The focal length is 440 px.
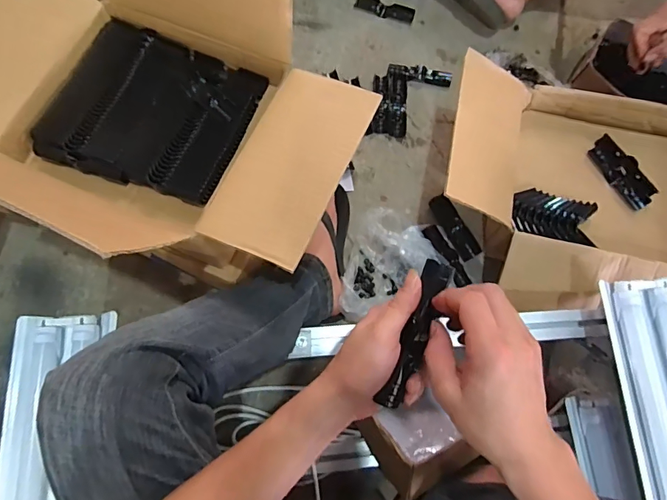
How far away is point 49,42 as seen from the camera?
63.0 centimetres

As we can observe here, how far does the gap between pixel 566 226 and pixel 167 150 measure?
24.42 inches

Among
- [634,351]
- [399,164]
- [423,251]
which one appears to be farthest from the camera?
[399,164]

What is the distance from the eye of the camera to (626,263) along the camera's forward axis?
666 mm

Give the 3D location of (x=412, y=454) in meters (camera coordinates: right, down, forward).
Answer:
(0.112, 0.292, 0.626)

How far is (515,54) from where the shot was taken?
2.934 ft

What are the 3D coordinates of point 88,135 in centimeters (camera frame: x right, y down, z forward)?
(-34.0, -16.0, 62.4)

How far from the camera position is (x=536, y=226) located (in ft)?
2.29

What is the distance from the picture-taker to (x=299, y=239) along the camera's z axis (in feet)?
1.68

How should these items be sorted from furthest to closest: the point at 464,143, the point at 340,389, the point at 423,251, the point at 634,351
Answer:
the point at 423,251
the point at 464,143
the point at 634,351
the point at 340,389

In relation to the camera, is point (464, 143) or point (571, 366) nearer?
point (464, 143)

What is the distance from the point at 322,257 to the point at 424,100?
412mm

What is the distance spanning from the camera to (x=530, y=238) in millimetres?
673

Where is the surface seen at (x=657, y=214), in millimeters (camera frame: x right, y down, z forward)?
(547, -59, 731)

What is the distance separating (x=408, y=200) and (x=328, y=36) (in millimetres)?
405

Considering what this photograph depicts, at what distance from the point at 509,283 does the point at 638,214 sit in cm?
26.7

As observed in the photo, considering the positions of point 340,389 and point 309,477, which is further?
point 309,477

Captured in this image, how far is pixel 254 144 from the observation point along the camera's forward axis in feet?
1.88

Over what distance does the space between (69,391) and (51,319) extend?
0.895ft

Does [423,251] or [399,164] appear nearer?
[423,251]

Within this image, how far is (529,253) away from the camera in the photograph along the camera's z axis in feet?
2.23

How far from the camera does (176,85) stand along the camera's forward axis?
25.08 inches

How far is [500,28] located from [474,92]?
0.39 m
